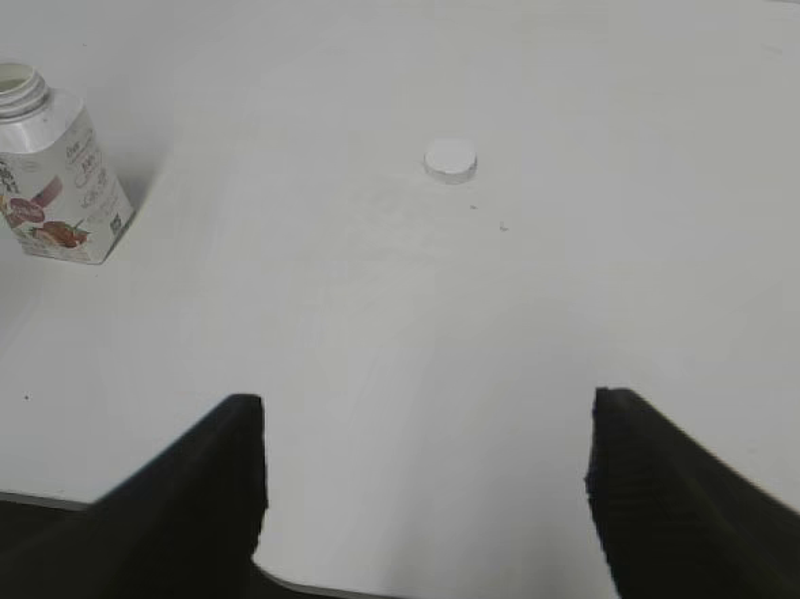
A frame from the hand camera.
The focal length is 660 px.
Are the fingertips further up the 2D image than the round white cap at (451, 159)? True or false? False.
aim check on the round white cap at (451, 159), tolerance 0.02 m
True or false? False.
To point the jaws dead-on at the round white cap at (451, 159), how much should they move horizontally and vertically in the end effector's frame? Right: 23 mm / down: 37 mm.
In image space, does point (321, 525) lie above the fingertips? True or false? False.
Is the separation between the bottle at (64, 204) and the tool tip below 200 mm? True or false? False.
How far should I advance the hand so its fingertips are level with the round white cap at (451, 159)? 401 mm.
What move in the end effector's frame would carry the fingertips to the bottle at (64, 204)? Left: 209 mm / down: 38 mm / forward: 288 mm.
